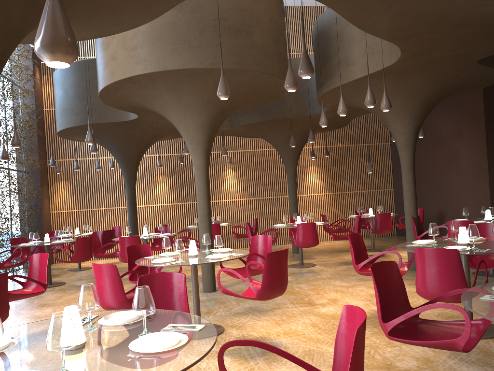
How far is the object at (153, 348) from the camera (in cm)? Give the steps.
Endpoints: (128, 346), (188, 337)
Real size ~ 34.5 cm
Size in the image = sqrt((188 - 128)**2 + (346 - 337)**2) = 61 px
Focal length ~ 430 px
Distance = focal length * real size / size in the image = 430 * 34.5 / 61 = 243.2 cm
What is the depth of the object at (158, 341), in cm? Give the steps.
Endpoints: (129, 347), (182, 335)
Real size ~ 30.5 cm
Size in the image = sqrt((182 - 129)**2 + (347 - 335)**2) = 54 px
Distance = focal length * real size / size in the image = 430 * 30.5 / 54 = 242.9 cm
